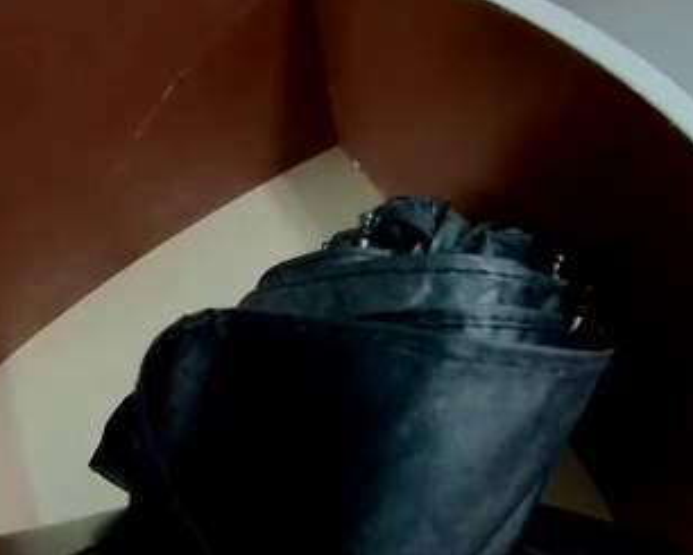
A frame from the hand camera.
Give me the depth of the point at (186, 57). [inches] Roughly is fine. 4 inches
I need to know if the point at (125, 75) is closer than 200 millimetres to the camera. yes
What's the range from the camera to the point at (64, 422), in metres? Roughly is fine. 0.13 metres
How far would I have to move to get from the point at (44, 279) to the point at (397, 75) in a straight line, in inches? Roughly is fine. 7 inches
